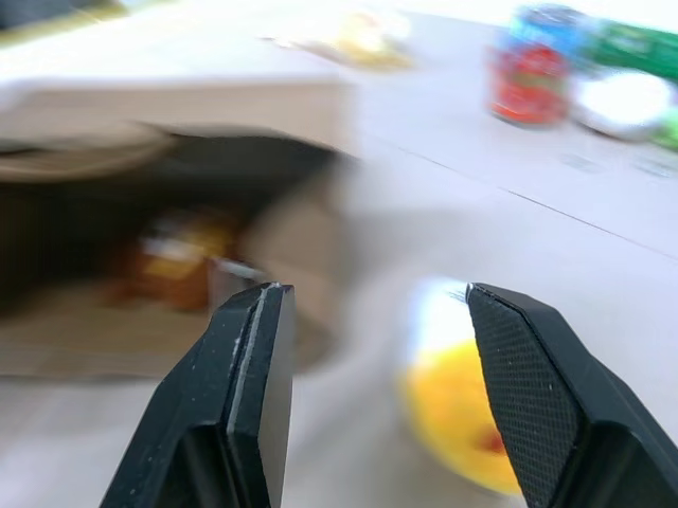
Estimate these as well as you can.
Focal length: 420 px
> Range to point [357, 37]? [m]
0.503 meters
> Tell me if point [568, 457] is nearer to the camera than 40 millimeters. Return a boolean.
false
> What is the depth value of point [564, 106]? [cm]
36.5 centimeters
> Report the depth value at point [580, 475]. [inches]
2.4 inches
